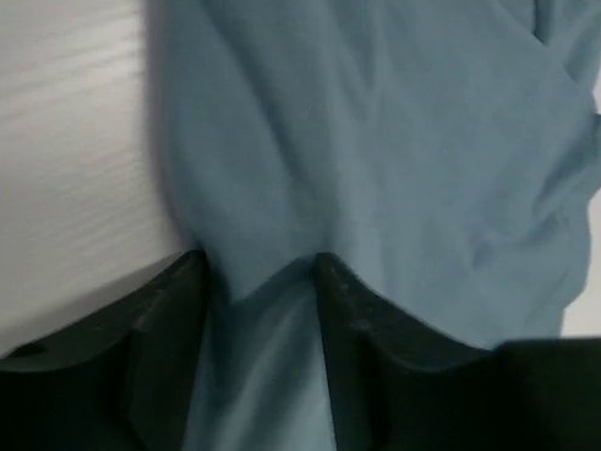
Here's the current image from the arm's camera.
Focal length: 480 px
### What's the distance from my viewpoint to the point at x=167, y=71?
129mm.

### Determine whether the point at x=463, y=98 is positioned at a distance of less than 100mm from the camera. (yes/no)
No.

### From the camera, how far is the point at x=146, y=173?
131mm.

